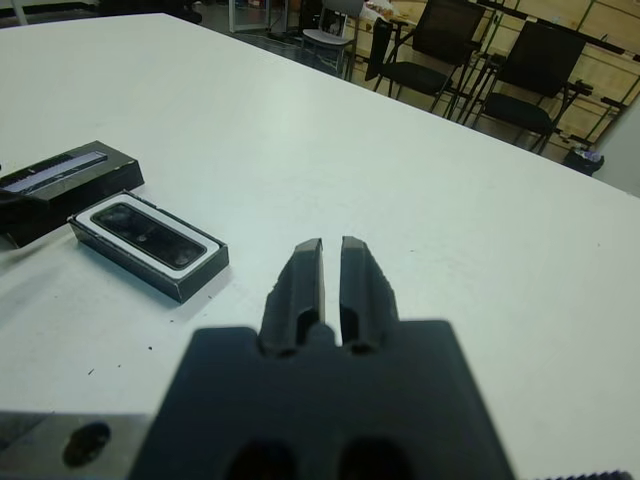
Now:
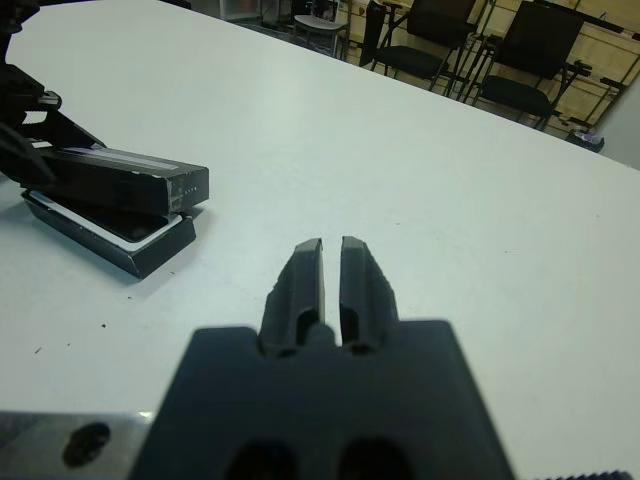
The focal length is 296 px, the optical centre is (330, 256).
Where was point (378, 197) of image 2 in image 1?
[393, 224]
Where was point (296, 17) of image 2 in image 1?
[304, 31]
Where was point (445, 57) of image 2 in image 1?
[449, 74]
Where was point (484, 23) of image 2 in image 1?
[488, 42]
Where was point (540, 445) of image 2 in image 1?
[545, 465]
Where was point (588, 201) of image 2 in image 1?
[589, 229]
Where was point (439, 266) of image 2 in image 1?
[451, 293]
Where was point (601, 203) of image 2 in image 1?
[601, 231]
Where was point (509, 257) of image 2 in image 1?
[516, 285]
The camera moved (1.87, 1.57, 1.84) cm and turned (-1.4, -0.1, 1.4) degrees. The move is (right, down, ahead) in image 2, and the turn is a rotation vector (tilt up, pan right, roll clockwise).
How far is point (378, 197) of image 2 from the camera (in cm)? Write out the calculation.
Match in image 1: (393, 224)
Lens distortion: small
Corrected for the turn = (393, 224) rotated by (1.4, 0.1, -1.4) degrees = (393, 215)
Parallax in y = 215 − 197 = 18 px
Pixels from centre = 215 − 256 = -41 px
Depth = (focal length × move down − pixels from centre × move ahead) / parallax = (296 × 1.57 − (-41) × 1.84) / 18 = (464.72 − (-75.44)) / 18 = 540.16 / 18 = 30.0 cm
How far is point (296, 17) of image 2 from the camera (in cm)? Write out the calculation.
Match in image 1: (304, 31)
Lens distortion: small
Corrected for the turn = (304, 31) rotated by (1.4, 0.1, -1.4) degrees = (298, 20)
Parallax in y = 20 − 17 = 3 px, too small to triangulate
Estimated depth ≈ 212.2 cm
